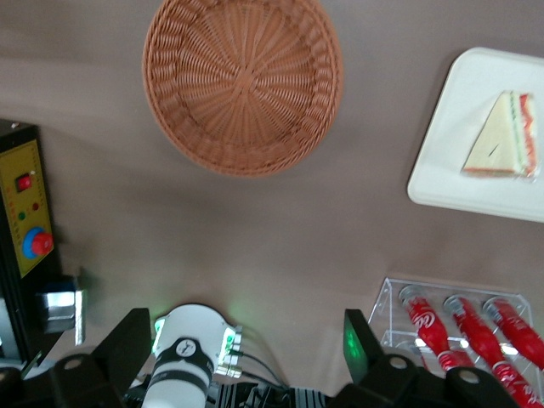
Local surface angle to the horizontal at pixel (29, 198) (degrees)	89
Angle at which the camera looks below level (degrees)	64
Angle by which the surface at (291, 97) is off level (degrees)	2
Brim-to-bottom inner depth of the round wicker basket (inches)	1.9
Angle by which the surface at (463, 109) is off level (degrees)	1
